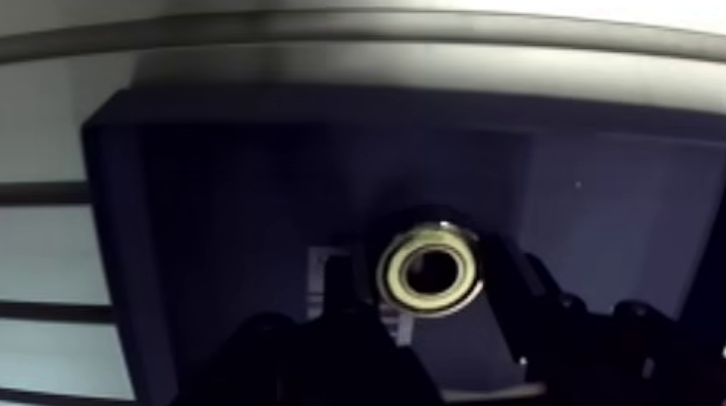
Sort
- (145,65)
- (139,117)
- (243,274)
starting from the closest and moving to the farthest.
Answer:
(139,117), (145,65), (243,274)

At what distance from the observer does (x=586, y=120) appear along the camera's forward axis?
0.493 ft

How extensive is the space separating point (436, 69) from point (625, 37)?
63mm

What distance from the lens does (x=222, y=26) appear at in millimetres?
158

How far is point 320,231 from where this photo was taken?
0.180m

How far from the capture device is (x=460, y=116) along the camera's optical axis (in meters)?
0.148

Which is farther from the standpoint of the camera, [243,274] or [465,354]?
[465,354]

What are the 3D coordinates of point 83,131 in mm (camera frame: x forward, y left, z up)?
(133, 69, 18)

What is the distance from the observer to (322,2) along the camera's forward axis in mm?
153

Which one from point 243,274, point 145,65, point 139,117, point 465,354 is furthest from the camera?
point 465,354

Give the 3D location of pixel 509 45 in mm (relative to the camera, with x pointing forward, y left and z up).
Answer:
(164, -43, 46)

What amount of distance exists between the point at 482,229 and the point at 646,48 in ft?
0.263

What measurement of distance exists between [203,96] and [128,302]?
6.3 cm

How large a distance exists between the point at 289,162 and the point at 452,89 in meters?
0.052

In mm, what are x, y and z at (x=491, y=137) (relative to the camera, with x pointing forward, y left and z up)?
(170, -38, 19)

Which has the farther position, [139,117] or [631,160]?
[631,160]

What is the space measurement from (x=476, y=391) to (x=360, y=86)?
12.4cm

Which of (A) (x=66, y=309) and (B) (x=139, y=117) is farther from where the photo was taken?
(A) (x=66, y=309)

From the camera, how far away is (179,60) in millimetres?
159

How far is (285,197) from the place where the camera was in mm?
174

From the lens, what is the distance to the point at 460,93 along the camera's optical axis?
16.6 centimetres

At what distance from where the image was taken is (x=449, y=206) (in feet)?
0.588

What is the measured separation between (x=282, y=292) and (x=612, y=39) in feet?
0.437
